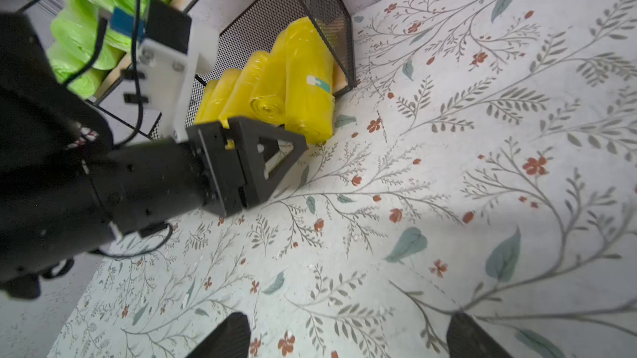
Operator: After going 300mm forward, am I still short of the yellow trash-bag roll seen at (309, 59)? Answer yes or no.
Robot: no
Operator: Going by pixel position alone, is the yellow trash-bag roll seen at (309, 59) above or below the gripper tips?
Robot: above
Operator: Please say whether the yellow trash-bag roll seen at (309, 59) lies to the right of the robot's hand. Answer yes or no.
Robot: no
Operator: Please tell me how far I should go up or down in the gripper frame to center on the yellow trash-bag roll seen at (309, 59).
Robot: up by 83mm
